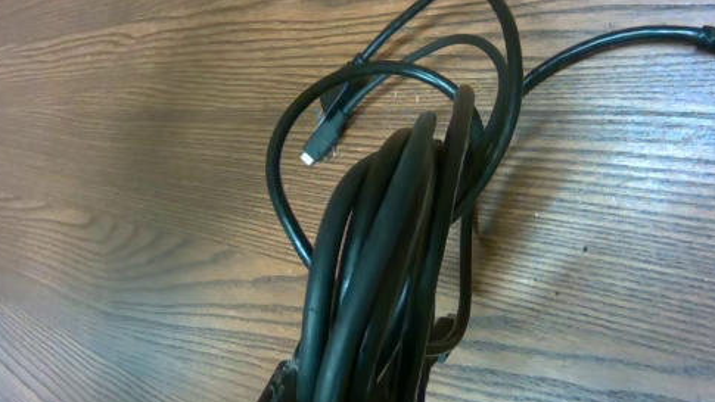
[request] Camera-to-point 714,102 range?
A. 17.5 cm
B. 76.1 cm
C. 46.6 cm
D. 28.6 cm
[reply] A. 17.5 cm
[request] Estimate the distance between the camera and point 708,167.
A. 17.6 cm
B. 10.6 cm
C. 6.4 cm
[reply] A. 17.6 cm
[request] Point 714,102 to point 708,167, how far?
A. 2.3 cm
B. 1.2 cm
[reply] A. 2.3 cm
[request] What's the length of the vector from point 373,31 to point 124,212?
A. 36.0 cm
B. 25.6 cm
C. 50.4 cm
[reply] B. 25.6 cm
[request] Of point 373,31 and point 124,212, which is a longer way from the camera?
A. point 373,31
B. point 124,212
[reply] B. point 124,212
[request] Estimate the camera's range to point 596,248.
A. 32.0 cm
B. 11.9 cm
C. 7.2 cm
D. 19.5 cm
[reply] D. 19.5 cm
[request] camera to point 311,11 distance pls
A. 27.8 cm
B. 12.7 cm
C. 2.6 cm
D. 5.8 cm
[reply] A. 27.8 cm
